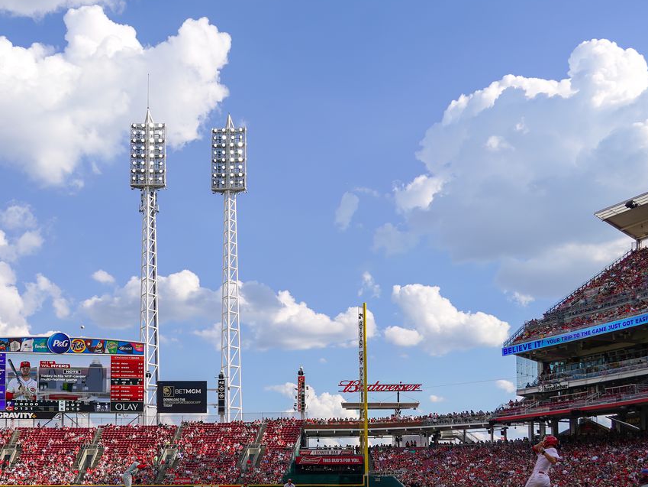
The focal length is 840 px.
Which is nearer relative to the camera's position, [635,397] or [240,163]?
[635,397]

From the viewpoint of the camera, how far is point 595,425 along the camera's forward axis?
61.6 meters

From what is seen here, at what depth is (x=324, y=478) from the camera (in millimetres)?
58544

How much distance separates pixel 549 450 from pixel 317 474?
43324 mm

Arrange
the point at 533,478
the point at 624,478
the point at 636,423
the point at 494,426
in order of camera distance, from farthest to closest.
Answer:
the point at 494,426, the point at 636,423, the point at 624,478, the point at 533,478

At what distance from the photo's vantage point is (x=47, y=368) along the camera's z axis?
6663 cm

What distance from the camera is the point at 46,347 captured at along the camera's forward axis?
218 feet

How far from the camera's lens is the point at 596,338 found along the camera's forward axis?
198ft

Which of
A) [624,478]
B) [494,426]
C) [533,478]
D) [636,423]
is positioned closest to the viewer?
[533,478]

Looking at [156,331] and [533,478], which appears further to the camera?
[156,331]

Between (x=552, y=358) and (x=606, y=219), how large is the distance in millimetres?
13024

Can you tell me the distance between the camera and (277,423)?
231 ft

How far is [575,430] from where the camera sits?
6126cm

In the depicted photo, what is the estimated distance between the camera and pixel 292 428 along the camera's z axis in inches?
2731

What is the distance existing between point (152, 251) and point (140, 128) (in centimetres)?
1221

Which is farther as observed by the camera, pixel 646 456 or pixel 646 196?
pixel 646 196

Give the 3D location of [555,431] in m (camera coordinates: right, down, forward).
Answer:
(16.96, 13.83, 62.84)

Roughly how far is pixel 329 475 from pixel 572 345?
808 inches

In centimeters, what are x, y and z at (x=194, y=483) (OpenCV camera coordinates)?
(-938, 1731, 5985)

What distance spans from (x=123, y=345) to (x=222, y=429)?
36.3ft

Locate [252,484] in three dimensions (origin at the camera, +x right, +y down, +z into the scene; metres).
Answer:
(-4.90, 16.35, 56.62)

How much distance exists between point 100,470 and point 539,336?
34.3m

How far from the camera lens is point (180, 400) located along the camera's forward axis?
70181mm
